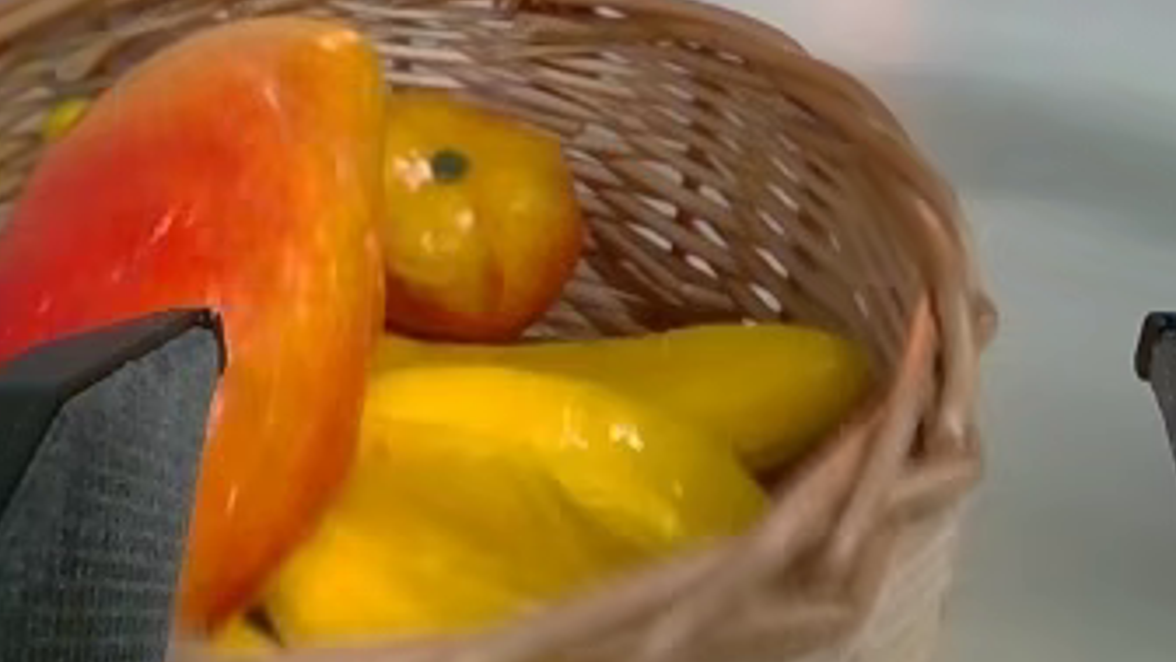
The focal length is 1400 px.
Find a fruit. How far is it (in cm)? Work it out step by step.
Pixel: (215, 183)
Edge pixels: (34, 175), (363, 388)
Size in the image = sqrt((363 - 34)**2 + (388 - 175)**2) = 392 px
Physical size ~ 5.7 cm
Depth = focal length * physical size / size in the image = 1400 * 5.7 / 392 = 20.4 cm
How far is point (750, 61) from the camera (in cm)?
26.3
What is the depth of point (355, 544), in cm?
20.5
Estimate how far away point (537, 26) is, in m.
0.288
